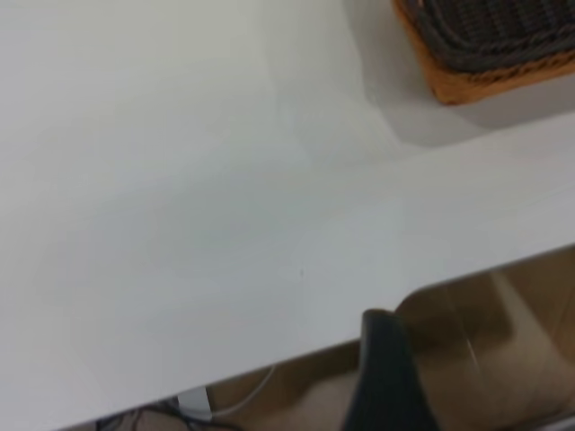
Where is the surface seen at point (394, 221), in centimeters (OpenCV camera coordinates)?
(9.0, -0.1, 49.0)

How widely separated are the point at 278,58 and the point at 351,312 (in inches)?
10.11

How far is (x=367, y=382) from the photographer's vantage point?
94 millimetres

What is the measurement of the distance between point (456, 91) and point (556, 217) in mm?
149

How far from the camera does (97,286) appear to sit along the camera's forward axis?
472mm

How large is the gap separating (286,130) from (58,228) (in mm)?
221

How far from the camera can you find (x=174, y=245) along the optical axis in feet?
1.58

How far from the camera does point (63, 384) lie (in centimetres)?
44.8

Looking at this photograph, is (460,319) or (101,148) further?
(460,319)

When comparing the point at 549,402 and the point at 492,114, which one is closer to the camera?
the point at 492,114

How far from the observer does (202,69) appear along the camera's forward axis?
53.7cm

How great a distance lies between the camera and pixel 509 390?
1.25 meters

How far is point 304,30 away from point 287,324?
0.29 m

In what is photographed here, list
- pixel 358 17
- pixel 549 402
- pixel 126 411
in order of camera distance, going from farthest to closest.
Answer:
pixel 549 402, pixel 358 17, pixel 126 411

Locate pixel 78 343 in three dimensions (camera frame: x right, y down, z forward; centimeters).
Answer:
(-17.7, 10.0, 45.8)

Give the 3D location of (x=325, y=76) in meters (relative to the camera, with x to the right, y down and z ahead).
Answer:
(0.031, -0.141, 0.534)

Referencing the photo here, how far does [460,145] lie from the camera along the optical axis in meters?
0.51

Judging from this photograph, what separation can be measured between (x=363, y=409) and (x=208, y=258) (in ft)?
1.32

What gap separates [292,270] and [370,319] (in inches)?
14.01

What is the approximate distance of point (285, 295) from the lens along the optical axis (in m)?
0.47

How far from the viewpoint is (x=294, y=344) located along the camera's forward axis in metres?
0.46

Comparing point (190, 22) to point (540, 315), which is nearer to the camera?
point (190, 22)

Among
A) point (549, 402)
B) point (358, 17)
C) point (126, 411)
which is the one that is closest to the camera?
point (126, 411)
